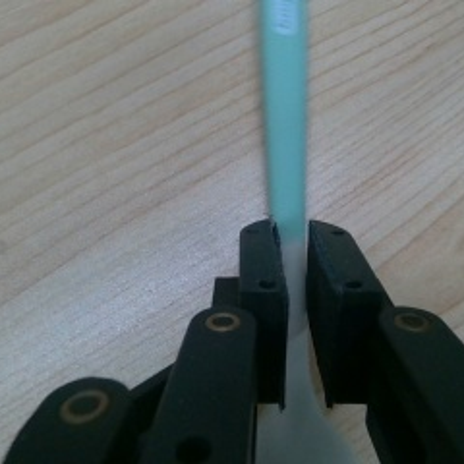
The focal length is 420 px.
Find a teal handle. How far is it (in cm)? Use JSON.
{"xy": [283, 22], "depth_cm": 12.5}
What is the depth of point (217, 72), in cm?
13.2
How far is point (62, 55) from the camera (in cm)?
13.4
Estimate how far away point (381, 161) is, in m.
0.125
